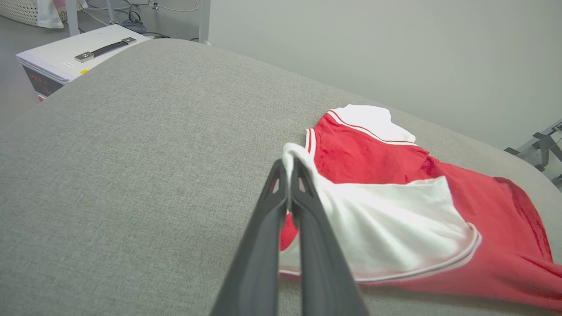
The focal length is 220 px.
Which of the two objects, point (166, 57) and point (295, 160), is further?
point (166, 57)

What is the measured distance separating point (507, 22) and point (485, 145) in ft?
1.05

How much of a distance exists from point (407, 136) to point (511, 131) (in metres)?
0.69

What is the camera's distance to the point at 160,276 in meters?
0.17

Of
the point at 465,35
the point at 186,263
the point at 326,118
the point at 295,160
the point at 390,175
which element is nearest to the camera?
the point at 295,160

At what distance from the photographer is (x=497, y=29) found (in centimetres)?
52.0

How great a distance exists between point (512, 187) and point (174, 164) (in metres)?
0.55

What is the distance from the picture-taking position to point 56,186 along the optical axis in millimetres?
184

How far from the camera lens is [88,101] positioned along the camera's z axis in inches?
10.28

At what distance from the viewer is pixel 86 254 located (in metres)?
0.16

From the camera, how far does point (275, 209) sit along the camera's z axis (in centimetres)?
7.4

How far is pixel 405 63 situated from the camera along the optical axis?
625 millimetres

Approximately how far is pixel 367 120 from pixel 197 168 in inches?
11.26

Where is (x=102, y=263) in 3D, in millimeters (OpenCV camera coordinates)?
(-140, 89, 163)

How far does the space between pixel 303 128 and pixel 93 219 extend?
0.26 meters

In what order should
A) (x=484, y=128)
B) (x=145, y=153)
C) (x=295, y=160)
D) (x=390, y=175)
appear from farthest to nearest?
(x=484, y=128), (x=390, y=175), (x=145, y=153), (x=295, y=160)

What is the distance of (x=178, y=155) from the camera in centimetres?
23.8

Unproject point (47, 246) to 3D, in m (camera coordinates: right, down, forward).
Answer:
(-0.182, 0.075, 0.157)

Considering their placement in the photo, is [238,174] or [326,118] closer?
[238,174]

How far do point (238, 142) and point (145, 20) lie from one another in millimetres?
1420

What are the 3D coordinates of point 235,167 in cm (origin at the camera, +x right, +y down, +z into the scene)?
(-5.1, 2.0, 24.8)

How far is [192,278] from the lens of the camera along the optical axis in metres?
0.17

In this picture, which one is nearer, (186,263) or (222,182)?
(186,263)
